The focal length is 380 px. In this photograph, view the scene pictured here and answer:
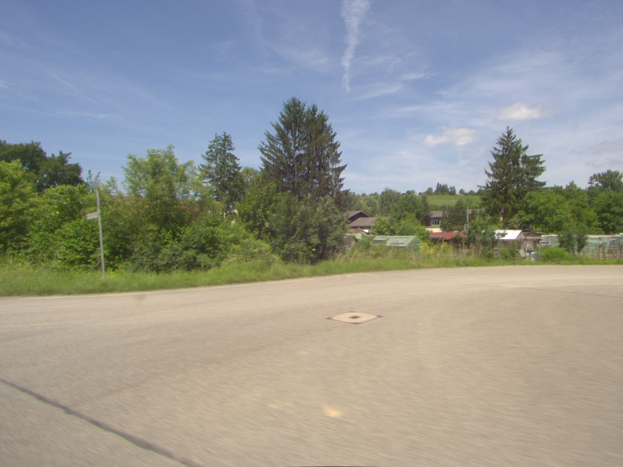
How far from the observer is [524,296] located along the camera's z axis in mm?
9308

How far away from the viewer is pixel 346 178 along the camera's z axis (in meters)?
66.1

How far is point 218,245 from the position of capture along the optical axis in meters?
16.8

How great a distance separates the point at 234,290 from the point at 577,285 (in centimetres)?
1037

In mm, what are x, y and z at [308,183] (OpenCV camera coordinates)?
(-326, -7073, 57103)

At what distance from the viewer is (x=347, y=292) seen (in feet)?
34.0

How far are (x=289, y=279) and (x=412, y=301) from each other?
19.9 feet

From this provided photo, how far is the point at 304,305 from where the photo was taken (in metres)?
8.41

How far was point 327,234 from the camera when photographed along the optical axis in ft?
56.9

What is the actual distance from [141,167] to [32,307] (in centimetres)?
983

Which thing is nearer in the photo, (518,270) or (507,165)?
(518,270)

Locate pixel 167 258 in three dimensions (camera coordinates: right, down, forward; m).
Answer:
(-5.90, 0.98, 16.01)

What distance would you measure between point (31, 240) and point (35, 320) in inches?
490

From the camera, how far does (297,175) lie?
5827 cm

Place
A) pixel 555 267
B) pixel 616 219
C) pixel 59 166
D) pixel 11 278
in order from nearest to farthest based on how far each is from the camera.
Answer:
pixel 11 278 < pixel 555 267 < pixel 59 166 < pixel 616 219

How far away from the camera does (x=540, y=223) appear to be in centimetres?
5695

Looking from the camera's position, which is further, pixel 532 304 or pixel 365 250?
pixel 365 250

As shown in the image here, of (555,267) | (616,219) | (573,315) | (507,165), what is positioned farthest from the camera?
(616,219)

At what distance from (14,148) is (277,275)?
56744mm

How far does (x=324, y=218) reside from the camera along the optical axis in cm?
1677

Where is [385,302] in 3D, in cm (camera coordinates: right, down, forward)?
(171, 155, 872)

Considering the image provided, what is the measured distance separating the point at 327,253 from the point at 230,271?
548cm

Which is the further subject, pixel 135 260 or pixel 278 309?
pixel 135 260
